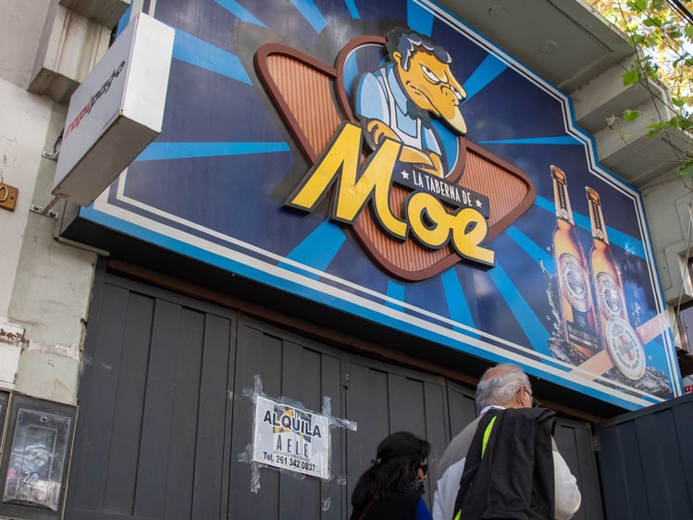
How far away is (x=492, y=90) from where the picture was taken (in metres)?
8.07

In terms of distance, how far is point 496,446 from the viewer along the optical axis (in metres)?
3.18

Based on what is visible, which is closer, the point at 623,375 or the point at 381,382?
the point at 381,382

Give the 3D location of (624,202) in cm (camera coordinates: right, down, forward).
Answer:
(303, -63, 894)

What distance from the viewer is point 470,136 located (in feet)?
24.6

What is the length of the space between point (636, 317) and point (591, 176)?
1598 mm

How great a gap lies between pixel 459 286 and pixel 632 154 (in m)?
3.44

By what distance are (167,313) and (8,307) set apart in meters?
0.97

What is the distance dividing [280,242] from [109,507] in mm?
1981

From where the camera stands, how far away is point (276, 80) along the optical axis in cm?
610

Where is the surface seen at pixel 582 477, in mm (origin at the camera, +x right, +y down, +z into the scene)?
(2071, 1914, 7132)

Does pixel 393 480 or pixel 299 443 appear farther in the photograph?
pixel 299 443

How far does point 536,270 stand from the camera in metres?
7.35

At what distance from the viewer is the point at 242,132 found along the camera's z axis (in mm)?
5701

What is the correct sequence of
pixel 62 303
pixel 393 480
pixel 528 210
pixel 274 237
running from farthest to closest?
pixel 528 210 → pixel 274 237 → pixel 62 303 → pixel 393 480

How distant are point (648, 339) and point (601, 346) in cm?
86

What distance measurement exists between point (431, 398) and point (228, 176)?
2349mm

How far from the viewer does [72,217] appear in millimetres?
4661

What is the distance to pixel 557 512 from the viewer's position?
10.2ft

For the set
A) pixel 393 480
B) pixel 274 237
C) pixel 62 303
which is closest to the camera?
pixel 393 480

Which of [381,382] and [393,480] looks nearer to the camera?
[393,480]

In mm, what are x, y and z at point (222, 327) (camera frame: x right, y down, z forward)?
(-784, 428, 5340)

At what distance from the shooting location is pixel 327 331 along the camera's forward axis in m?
5.86
